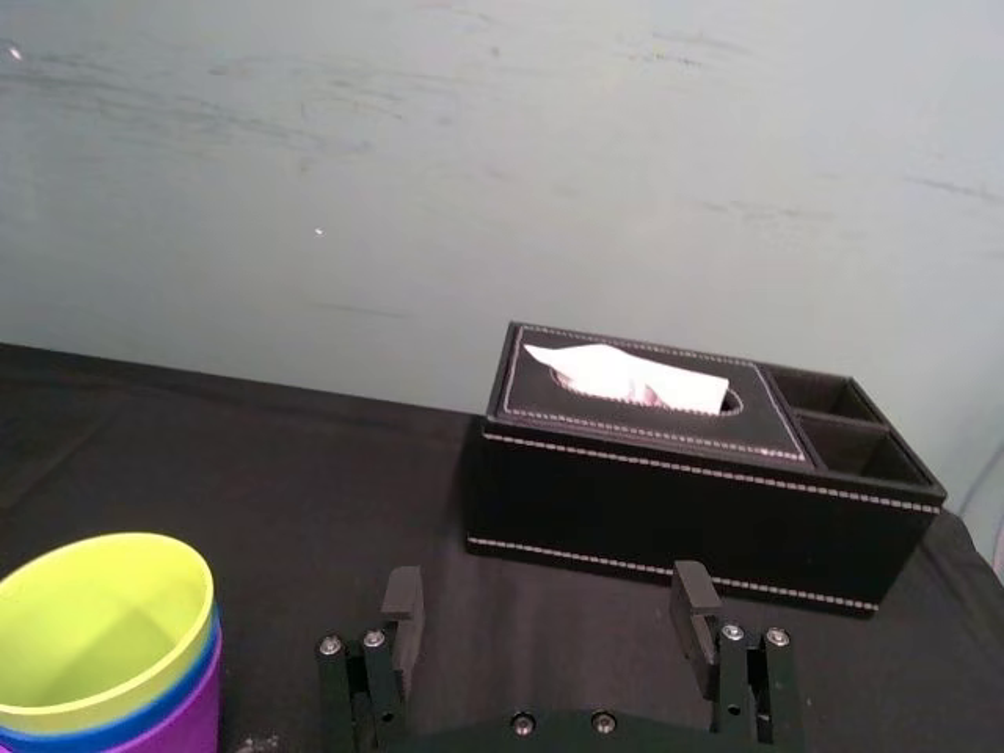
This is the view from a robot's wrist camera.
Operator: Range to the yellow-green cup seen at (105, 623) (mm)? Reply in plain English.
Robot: The distance from the camera to the yellow-green cup seen at (105, 623) is 215 millimeters.
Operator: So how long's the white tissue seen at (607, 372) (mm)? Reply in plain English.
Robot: In real life, the white tissue seen at (607, 372) is about 112 millimeters long.
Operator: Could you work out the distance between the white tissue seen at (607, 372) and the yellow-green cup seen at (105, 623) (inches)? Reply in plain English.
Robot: The Euclidean distance from the white tissue seen at (607, 372) to the yellow-green cup seen at (105, 623) measures 10.4 inches.
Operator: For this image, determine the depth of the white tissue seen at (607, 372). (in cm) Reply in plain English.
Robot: Seen from the camera, the white tissue seen at (607, 372) lies at a depth of 36.2 centimeters.
